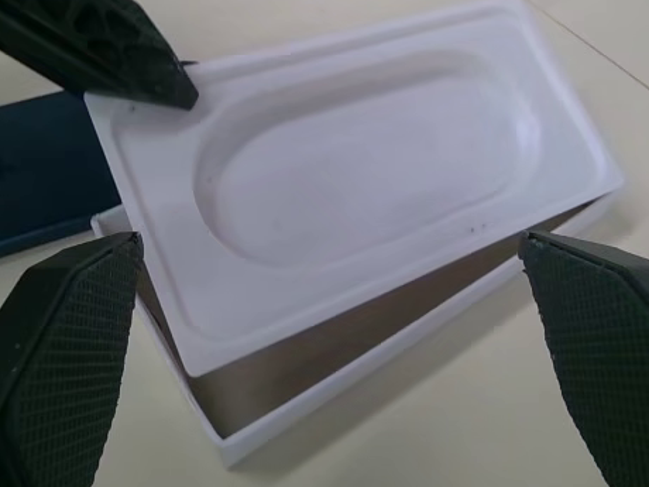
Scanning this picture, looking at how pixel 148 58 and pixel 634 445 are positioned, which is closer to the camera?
pixel 634 445

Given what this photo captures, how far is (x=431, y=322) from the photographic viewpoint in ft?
0.566

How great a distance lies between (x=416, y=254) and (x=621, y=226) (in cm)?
8.7

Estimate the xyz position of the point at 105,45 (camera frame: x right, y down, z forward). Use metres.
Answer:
(-0.057, -0.052, 0.138)

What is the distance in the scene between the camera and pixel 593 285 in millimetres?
83

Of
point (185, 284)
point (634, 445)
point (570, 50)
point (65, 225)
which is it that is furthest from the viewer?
point (570, 50)

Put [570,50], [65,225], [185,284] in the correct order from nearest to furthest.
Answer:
[185,284] → [65,225] → [570,50]

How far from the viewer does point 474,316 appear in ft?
0.583

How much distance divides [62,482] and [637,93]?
0.895 feet

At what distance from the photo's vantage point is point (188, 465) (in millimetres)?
150

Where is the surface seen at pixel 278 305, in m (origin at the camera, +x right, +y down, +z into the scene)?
(-0.012, 0.016, 0.150)

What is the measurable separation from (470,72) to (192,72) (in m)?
0.104

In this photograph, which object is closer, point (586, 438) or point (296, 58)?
point (586, 438)

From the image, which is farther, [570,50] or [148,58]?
[570,50]

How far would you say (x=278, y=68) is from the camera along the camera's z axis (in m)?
0.167

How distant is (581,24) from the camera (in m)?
0.292

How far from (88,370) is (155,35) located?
10.0cm

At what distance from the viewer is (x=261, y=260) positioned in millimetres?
161

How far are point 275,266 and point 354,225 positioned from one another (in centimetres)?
2.8

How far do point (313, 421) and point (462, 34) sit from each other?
0.468 ft

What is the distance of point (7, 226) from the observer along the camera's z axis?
19.4 centimetres

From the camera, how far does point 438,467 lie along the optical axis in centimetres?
15.8

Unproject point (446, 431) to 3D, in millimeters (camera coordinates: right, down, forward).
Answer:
(34, 53, 163)
